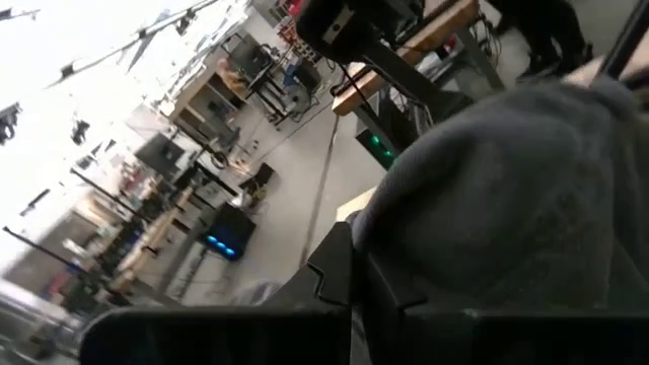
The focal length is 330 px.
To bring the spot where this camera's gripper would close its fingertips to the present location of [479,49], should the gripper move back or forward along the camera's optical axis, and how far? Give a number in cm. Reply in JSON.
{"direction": "forward", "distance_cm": 131.1}

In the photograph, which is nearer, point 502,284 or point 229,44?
point 502,284

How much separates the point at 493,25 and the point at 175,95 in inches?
165.86

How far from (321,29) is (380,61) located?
30.7 centimetres

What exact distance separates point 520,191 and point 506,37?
312.3 cm

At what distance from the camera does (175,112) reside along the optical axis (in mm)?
4836

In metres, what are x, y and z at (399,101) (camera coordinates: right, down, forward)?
(0.556, -0.640, 2.516)

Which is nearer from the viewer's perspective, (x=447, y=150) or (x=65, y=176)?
(x=447, y=150)

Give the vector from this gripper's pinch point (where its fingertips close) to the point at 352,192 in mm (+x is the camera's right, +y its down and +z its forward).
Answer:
(204, 37, 2623)

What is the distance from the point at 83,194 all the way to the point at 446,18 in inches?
169.37

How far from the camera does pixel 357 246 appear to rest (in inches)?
3.44

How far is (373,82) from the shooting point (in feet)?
5.026

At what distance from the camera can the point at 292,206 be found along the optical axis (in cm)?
340.8

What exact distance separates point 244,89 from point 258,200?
2.215 m

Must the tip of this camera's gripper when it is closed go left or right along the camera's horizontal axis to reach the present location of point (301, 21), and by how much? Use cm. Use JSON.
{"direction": "left", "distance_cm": 3.1}

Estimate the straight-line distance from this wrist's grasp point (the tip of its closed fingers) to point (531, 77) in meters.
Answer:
2.350

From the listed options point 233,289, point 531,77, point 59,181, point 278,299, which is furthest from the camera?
point 59,181

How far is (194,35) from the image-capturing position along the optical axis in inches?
197.35

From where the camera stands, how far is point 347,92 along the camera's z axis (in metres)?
1.647

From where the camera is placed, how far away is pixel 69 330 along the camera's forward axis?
348.7 cm

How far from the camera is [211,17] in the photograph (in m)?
5.126

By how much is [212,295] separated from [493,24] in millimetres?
3632

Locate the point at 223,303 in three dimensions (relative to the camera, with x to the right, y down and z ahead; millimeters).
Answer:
(-954, 1097, 3031)

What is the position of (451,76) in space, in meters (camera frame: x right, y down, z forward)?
(0.981, -0.852, 2.560)

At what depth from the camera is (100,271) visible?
3146 millimetres

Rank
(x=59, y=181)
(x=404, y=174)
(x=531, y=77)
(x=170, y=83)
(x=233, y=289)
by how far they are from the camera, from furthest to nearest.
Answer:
1. (x=170, y=83)
2. (x=59, y=181)
3. (x=233, y=289)
4. (x=531, y=77)
5. (x=404, y=174)

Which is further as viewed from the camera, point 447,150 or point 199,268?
point 199,268
